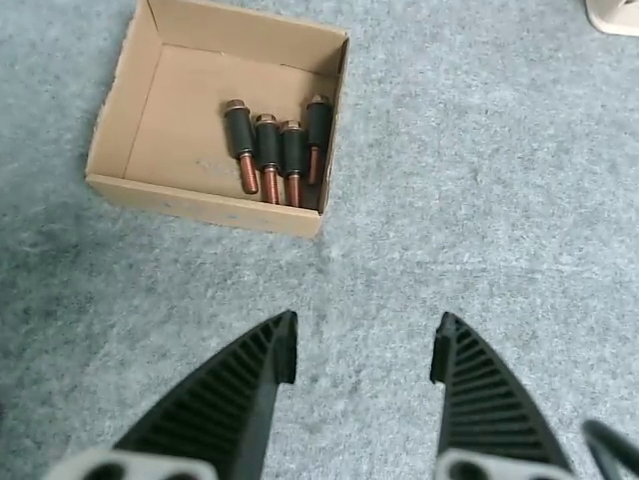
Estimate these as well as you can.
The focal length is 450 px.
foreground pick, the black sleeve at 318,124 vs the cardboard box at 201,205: The cardboard box.
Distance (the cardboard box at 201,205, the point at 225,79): 12.9 cm.
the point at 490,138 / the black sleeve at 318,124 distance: 15.1 cm.
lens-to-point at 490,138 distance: 38.6 cm.
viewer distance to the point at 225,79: 37.2 cm.
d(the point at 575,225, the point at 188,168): 31.4 cm.
